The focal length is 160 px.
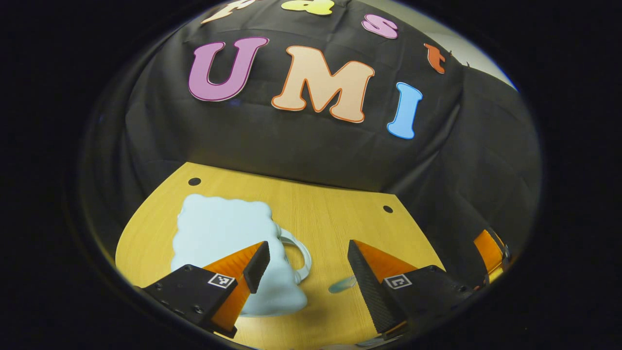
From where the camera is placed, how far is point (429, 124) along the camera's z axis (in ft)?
1.654

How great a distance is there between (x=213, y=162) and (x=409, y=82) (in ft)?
3.031

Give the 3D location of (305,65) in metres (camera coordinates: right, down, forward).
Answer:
(-0.015, -0.428, 0.387)

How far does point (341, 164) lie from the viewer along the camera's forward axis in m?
0.618

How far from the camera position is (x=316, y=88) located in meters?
0.437

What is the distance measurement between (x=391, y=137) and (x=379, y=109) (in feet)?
0.469

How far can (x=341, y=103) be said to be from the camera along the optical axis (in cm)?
47.0

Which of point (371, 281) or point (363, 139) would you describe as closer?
point (371, 281)

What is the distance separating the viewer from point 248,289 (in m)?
0.067

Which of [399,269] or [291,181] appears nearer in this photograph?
[399,269]

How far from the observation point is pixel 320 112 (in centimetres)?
49.1

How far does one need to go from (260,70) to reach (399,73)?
20.69 inches

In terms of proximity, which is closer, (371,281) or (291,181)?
(371,281)

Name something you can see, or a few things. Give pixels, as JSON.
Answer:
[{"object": "small pale-blue suitcase", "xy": [221, 238]}, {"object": "wooden table", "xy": [320, 209]}]

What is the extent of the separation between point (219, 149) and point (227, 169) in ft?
0.354

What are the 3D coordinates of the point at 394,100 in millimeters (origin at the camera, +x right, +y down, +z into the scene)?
(331, -345, 471)

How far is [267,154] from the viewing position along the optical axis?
22.57 inches

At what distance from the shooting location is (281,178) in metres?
0.637
